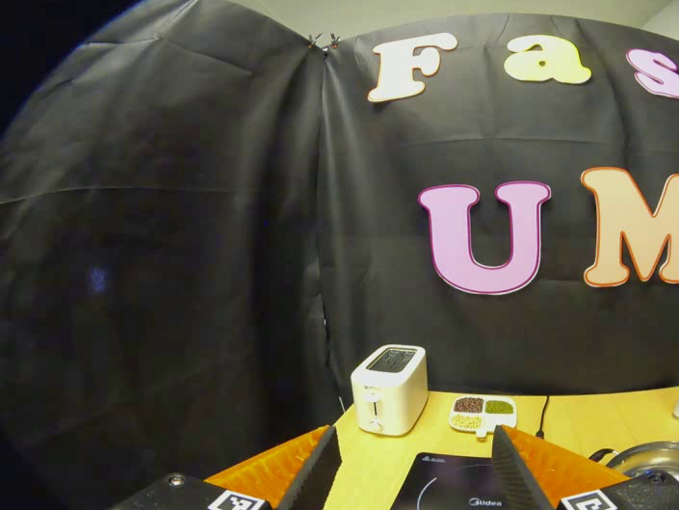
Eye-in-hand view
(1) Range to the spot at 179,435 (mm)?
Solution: That's 440 mm.
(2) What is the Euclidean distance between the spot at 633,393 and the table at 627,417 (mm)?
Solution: That's roughly 128 mm.
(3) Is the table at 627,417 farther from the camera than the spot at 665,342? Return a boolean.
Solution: False
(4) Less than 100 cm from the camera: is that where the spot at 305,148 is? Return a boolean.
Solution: True
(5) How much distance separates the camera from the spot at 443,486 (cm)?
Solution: Approximately 29.9 cm.
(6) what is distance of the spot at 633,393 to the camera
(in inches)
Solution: The spot at 633,393 sits about 15.9 in away.
